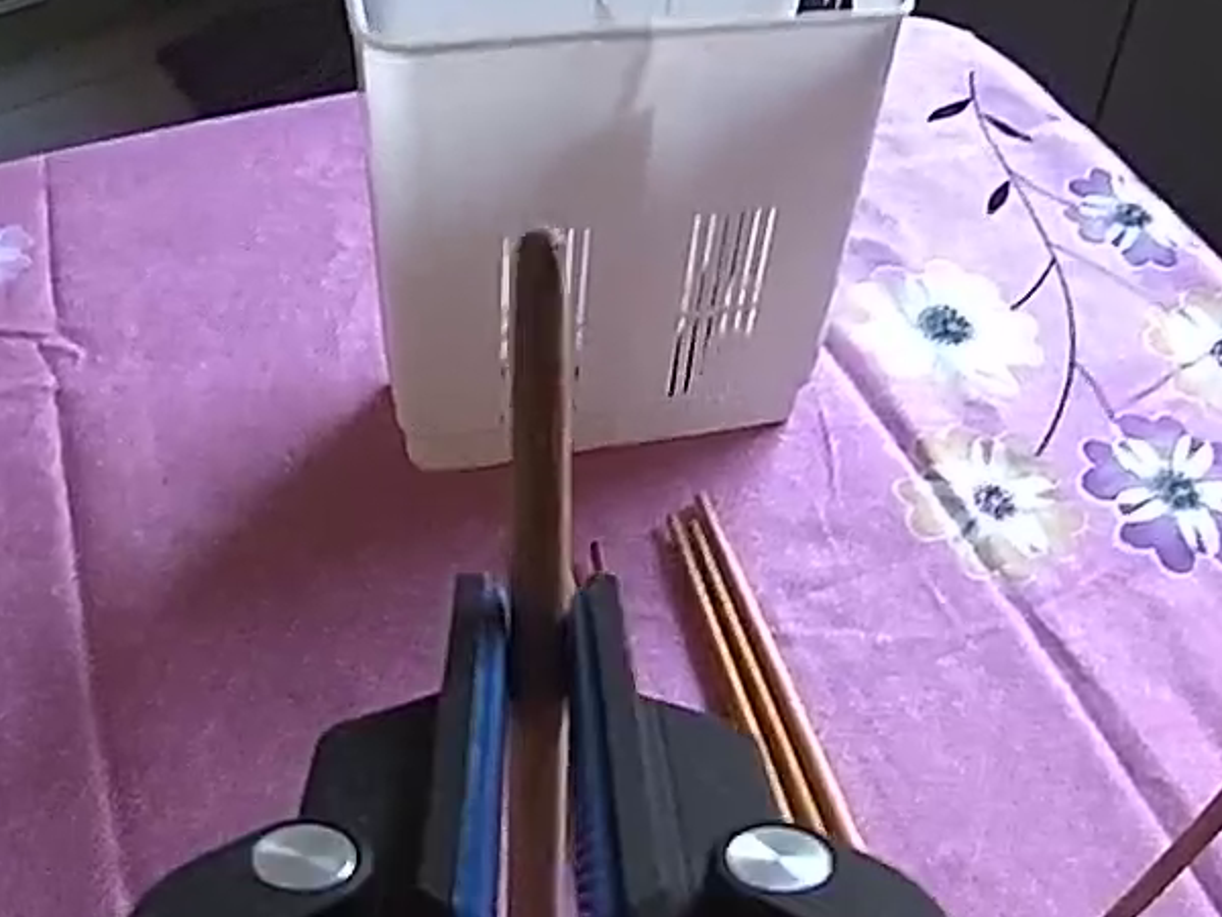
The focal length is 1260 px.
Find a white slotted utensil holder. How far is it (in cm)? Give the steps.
Location: (636, 198)
Edges: (369, 208), (872, 146)
Span in pixels = √((872 − 369)² + (208 − 146)²) = 507 px
Physical span ≈ 13.8 cm
Distance = focal length × physical span ÷ span in pixels = 1260 × 13.8 ÷ 507 = 34.3 cm
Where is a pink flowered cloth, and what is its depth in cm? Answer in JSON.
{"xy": [56, 606], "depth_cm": 35.3}
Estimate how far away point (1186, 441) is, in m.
0.412
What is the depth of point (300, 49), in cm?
193.8
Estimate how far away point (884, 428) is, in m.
0.417
